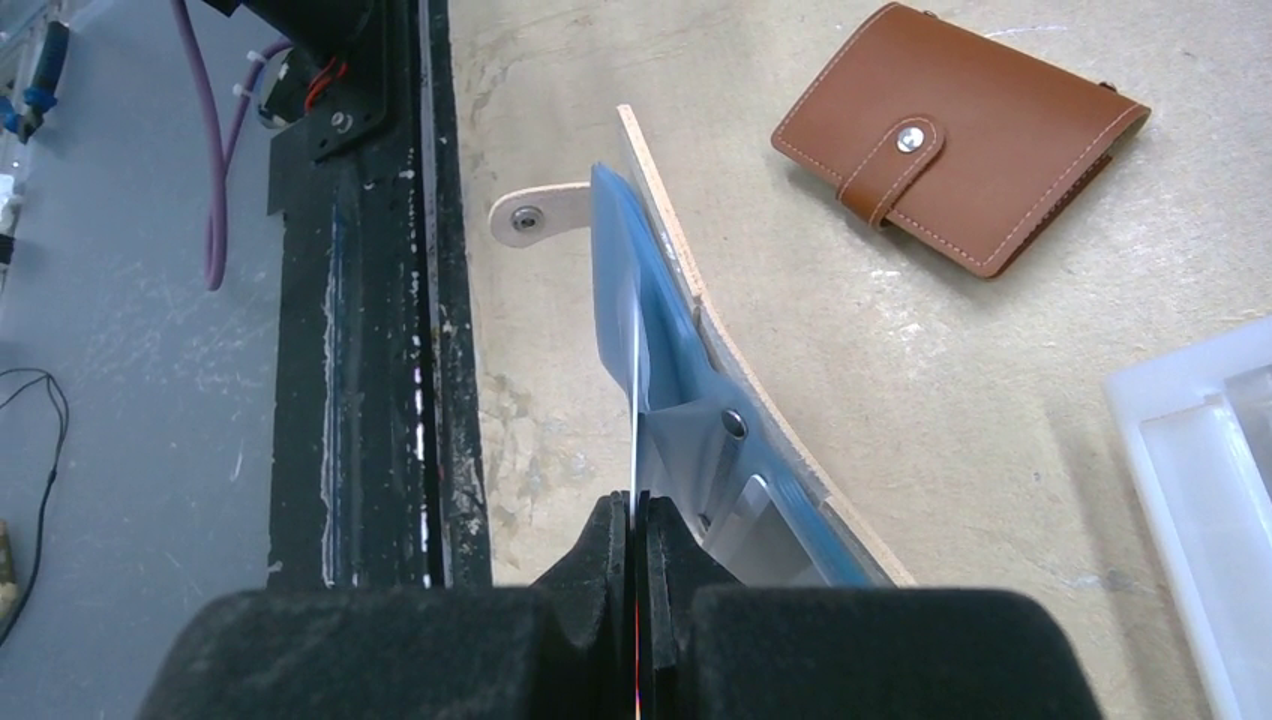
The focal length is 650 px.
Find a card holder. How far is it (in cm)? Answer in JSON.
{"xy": [956, 135], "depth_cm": 22.9}
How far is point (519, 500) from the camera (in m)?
0.300
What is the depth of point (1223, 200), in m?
0.207
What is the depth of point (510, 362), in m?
0.323
